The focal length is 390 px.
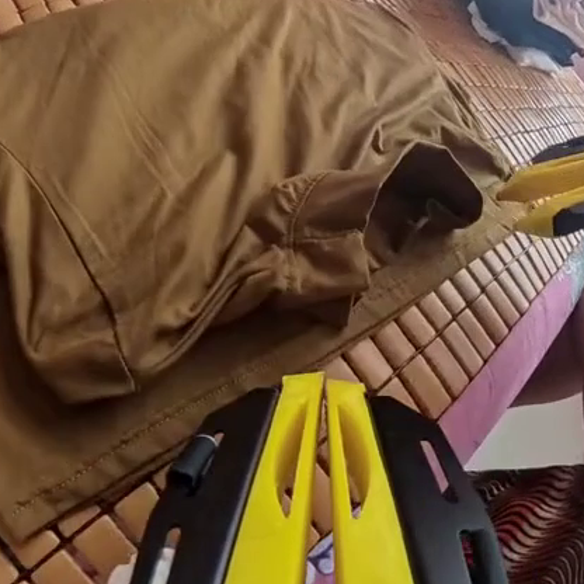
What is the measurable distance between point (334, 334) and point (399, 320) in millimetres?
48

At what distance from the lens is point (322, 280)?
0.19 m

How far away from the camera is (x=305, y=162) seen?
0.25 meters

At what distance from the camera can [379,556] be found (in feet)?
0.20

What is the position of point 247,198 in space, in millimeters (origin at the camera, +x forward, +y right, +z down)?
(221, -25, -52)

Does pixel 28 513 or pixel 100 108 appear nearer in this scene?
pixel 28 513

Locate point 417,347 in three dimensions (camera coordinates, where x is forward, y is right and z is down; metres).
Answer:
(0.229, 0.076, 0.032)

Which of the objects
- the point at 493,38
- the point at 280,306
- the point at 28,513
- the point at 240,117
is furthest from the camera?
the point at 493,38

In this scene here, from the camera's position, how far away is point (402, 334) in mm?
228

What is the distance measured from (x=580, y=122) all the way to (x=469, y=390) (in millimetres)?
727

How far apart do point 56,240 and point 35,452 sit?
9.1 cm

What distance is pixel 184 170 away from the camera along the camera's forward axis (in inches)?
8.47

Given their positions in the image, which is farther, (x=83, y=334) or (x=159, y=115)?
(x=159, y=115)

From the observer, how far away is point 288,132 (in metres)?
0.26

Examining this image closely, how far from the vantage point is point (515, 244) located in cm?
32.3

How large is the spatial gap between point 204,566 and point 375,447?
0.05 m

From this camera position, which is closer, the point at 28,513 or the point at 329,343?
the point at 28,513

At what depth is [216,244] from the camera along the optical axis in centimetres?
20.3

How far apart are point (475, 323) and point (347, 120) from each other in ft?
0.58

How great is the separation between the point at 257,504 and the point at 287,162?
215 millimetres

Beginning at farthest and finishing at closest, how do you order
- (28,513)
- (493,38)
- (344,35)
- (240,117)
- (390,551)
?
(493,38) > (344,35) > (240,117) > (28,513) > (390,551)

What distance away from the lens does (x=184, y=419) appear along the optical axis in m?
0.16

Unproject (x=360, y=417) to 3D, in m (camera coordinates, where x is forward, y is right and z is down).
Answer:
(0.098, 0.018, 0.032)
